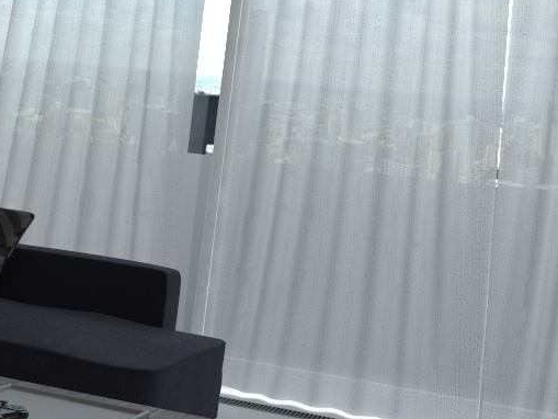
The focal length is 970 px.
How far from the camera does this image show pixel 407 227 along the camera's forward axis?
398cm

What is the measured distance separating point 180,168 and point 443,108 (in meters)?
1.15

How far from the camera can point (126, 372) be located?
2.71 meters

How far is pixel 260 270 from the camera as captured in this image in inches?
163

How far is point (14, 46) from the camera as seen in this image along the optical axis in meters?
4.40

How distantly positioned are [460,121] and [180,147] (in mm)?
1196

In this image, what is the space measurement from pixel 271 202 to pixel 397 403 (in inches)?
36.5

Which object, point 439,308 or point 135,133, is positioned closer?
point 439,308

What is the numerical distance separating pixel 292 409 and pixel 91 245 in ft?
3.71

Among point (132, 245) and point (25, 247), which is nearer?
point (25, 247)

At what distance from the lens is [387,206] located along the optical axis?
13.1ft

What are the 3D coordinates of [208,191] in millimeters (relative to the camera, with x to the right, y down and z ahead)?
(-310, -79, 4300)

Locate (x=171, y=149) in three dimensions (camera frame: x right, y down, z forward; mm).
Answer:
(-472, -261, 4255)

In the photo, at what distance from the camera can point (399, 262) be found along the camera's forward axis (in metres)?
4.01

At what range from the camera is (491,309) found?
12.9 feet

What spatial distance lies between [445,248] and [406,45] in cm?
84

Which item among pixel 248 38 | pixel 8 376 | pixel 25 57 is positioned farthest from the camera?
pixel 25 57

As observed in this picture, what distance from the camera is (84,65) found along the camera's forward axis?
4370mm

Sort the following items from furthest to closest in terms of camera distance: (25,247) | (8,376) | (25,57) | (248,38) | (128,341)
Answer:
1. (25,57)
2. (248,38)
3. (25,247)
4. (128,341)
5. (8,376)

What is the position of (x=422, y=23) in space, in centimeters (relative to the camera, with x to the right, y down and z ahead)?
(59, -76, 400)

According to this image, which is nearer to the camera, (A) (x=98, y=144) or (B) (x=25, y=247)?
(B) (x=25, y=247)

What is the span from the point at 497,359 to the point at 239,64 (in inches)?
61.5

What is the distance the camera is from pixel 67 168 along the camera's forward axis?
14.3 feet
